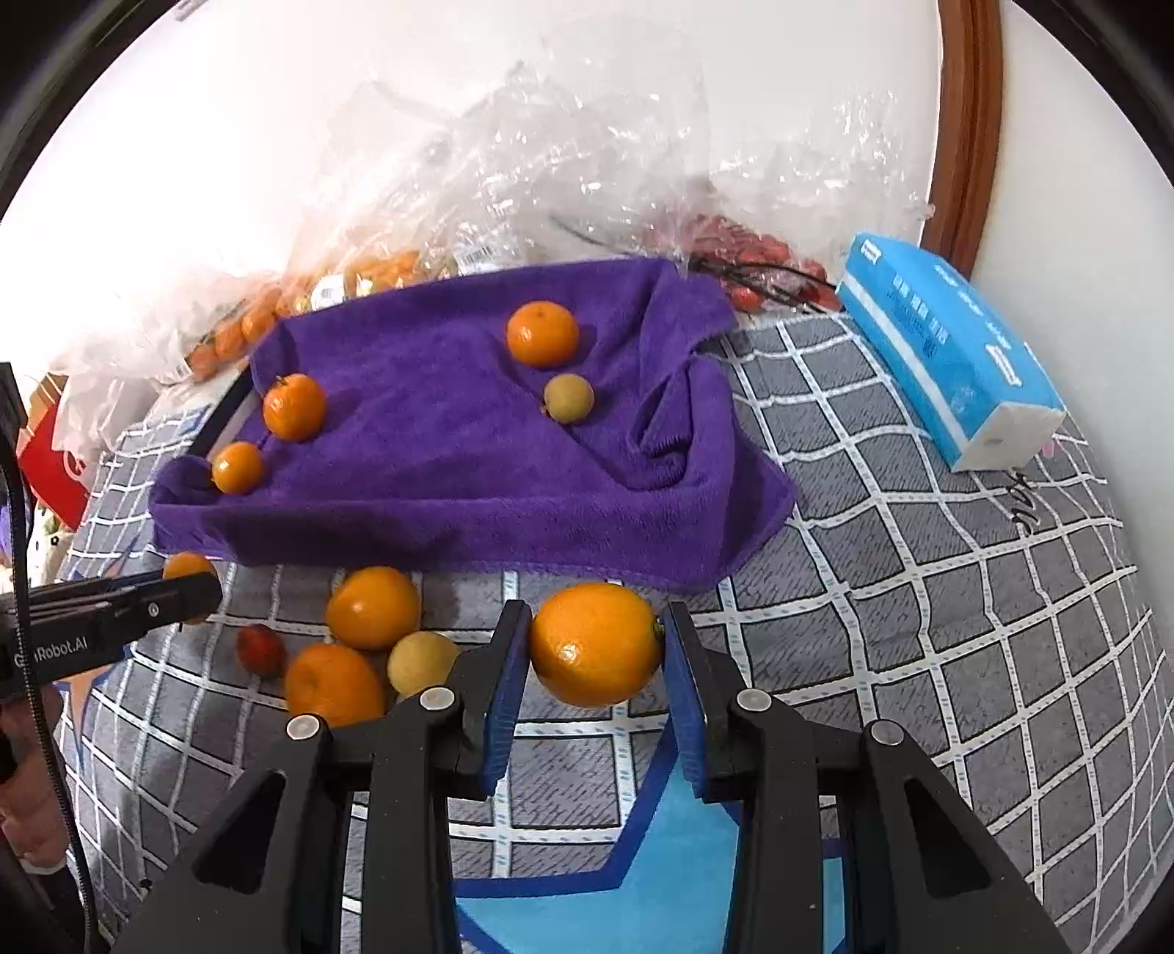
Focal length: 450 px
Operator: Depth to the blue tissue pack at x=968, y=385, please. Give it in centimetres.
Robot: The camera is 15.8 cm from the blue tissue pack at x=968, y=385.
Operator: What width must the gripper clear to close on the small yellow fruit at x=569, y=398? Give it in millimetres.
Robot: Close to 24 mm.
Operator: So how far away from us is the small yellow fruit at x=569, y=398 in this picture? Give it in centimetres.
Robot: The camera is 21.3 cm from the small yellow fruit at x=569, y=398.
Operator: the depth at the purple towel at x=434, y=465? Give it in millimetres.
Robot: I'd say 217 mm.
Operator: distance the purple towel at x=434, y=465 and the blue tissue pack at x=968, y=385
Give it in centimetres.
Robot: 26.9 cm
